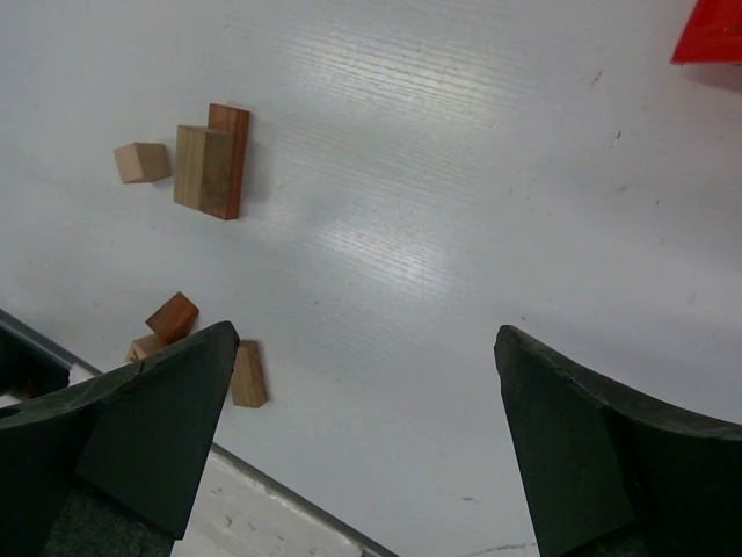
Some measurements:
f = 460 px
forward end effector travel left to the tower at <212, 172>: 199mm
required lateral move for the tower at <212, 172>: left
